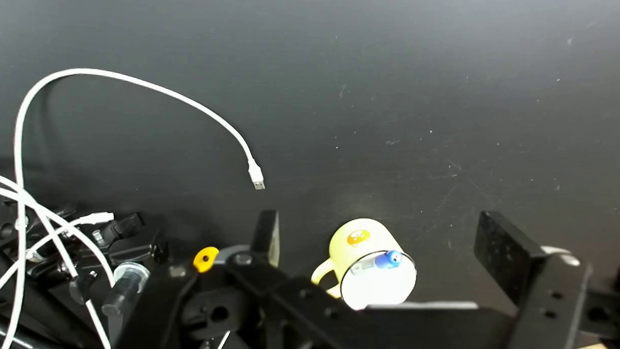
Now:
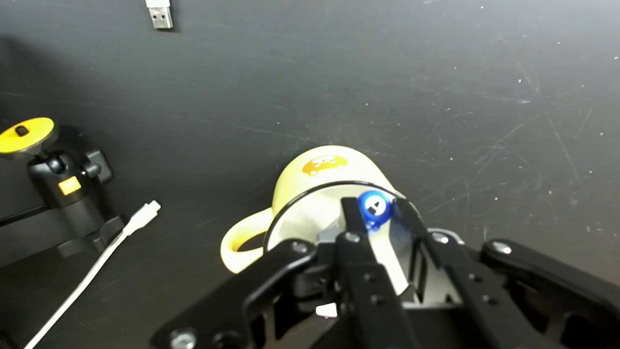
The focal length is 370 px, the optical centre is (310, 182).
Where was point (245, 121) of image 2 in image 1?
[306, 219]
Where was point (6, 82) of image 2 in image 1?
[182, 230]
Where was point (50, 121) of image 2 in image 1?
[216, 249]
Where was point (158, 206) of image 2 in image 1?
hidden
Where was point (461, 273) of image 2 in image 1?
on the gripper
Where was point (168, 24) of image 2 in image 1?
[263, 187]
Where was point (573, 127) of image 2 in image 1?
[484, 180]
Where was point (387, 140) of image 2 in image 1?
[384, 210]
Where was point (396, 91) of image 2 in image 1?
[384, 186]
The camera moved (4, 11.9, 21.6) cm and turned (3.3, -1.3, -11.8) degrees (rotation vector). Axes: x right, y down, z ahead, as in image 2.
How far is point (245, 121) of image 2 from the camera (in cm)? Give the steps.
Same point in image 1: (306, 219)
Lens distortion: small
With the camera's turn undone = (306, 219) rotated by (-3.3, 1.3, 11.8) degrees = (305, 240)
Disparity in y = 240 - 121 = 119 px
Pixels from centre = 240 - 182 = 58 px
Depth = (focal length * move down - pixels from centre * move ahead) / disparity = (370 * 11.9 - 58 * 21.6) / 119 = (4403 - 1252.8) / 119 = 3150.2 / 119 = 26.5 cm
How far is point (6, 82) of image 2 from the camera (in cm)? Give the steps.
Same point in image 1: (182, 230)
Lens distortion: small
With the camera's turn undone = (182, 230) rotated by (-3.3, 1.3, 11.8) degrees = (181, 225)
Disparity in x = 181 - 6 = 175 px
Pixels from centre = 181 - 310 = -129 px
Depth = (focal length * move right - pixels from centre * move ahead) / disparity = (370 * 4 - (-129) * 21.6) / 175 = (1480 - (-2786.4)) / 175 = 4266.4 / 175 = 24.4 cm
